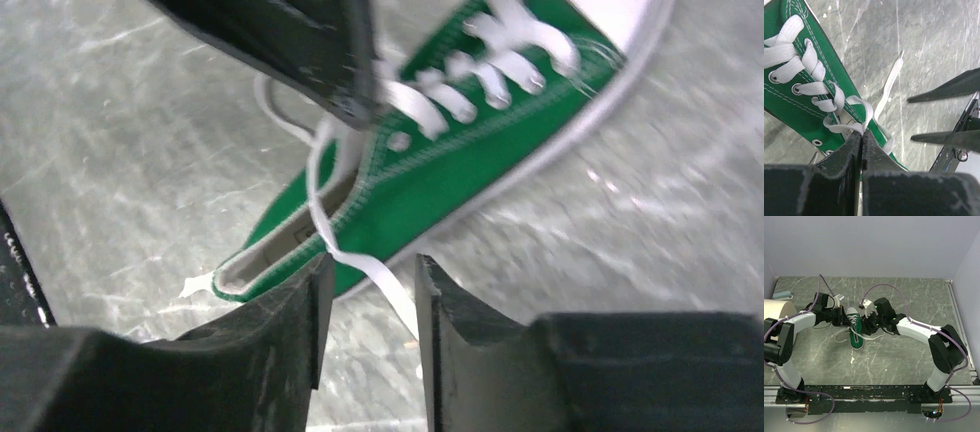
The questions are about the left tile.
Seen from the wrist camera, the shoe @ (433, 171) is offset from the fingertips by 2.6 cm to the right.
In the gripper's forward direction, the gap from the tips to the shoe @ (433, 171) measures 5.4 cm.
